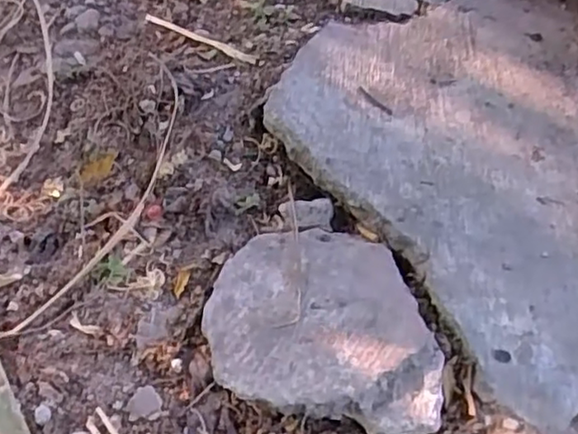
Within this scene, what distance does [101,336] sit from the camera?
0.63 m

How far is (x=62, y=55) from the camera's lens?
0.92m

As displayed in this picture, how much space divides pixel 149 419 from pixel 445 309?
0.29 meters

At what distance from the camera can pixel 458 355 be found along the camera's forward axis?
0.62m

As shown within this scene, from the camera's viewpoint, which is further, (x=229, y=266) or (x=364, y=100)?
(x=364, y=100)

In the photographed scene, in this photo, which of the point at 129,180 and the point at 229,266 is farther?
the point at 129,180

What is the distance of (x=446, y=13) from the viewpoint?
876 millimetres

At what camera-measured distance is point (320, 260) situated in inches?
26.14

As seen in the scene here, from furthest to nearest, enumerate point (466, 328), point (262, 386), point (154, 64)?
point (154, 64) → point (466, 328) → point (262, 386)

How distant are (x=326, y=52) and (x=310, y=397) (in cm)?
41.8

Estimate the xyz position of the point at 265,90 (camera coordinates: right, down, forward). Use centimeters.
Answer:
(-2.9, -15.1, 77.1)

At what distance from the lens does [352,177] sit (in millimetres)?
694

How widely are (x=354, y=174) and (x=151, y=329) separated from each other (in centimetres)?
26.4

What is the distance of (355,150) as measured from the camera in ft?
2.34

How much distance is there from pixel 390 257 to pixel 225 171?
0.665 ft

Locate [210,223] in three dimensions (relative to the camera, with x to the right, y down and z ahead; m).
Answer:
(-0.086, 0.007, 0.700)

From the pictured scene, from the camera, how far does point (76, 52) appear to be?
3.002ft

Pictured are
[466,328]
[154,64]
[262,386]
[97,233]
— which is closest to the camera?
[262,386]

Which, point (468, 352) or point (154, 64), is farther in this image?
point (154, 64)

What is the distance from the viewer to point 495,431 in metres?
0.59

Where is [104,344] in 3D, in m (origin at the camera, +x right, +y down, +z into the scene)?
(-0.180, 0.123, 0.626)

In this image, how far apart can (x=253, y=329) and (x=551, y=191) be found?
36.6 cm

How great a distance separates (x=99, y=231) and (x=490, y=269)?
0.41 meters
